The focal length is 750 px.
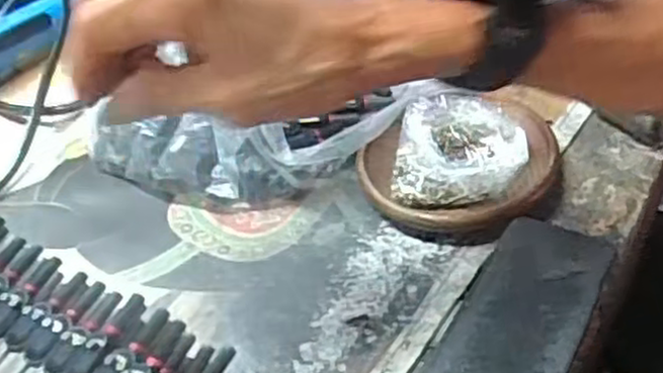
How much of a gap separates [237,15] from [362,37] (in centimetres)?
4.6

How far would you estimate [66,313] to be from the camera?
0.36 metres

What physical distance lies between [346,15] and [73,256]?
9.95 inches

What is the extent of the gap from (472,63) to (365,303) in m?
0.15

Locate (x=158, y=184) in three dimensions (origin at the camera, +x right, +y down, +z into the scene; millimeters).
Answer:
(-100, -2, 468)

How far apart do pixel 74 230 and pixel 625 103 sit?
1.060 ft

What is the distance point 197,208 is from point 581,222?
22.3 cm

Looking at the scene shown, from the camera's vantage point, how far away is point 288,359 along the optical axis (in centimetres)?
37.0

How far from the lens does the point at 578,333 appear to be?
333 mm

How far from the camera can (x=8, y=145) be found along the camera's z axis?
56.7 centimetres

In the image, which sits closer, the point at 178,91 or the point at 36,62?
the point at 178,91

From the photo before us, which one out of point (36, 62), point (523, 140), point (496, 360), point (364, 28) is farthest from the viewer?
point (36, 62)

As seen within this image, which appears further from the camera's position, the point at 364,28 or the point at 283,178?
the point at 283,178

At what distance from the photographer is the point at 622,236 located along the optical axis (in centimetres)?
38.0

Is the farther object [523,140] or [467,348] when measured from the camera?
[523,140]

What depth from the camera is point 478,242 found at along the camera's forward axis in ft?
1.30

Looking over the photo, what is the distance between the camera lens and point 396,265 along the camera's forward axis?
15.64 inches

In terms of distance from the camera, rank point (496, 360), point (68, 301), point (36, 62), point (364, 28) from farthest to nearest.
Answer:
point (36, 62)
point (68, 301)
point (496, 360)
point (364, 28)

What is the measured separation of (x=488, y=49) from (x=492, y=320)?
13.3cm

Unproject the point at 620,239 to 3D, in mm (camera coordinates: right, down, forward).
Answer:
(153, 29, 378)

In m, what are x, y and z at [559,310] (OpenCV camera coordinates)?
(0.108, 0.059, 0.344)

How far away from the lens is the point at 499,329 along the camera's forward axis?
34.4 cm

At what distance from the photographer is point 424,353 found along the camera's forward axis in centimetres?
35.5
